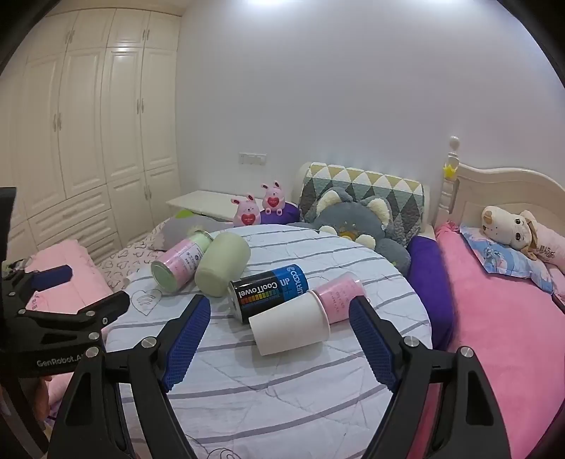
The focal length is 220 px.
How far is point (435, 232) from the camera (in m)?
0.964
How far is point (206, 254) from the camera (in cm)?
36.6
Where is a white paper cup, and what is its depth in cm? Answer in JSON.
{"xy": [299, 322], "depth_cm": 23.9}
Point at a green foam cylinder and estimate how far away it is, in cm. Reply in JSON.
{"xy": [226, 257], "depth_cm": 35.5}
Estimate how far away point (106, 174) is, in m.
1.305
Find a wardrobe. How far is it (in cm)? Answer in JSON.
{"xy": [110, 168], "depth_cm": 132.4}
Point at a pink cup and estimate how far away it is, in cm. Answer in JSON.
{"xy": [336, 293], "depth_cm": 28.6}
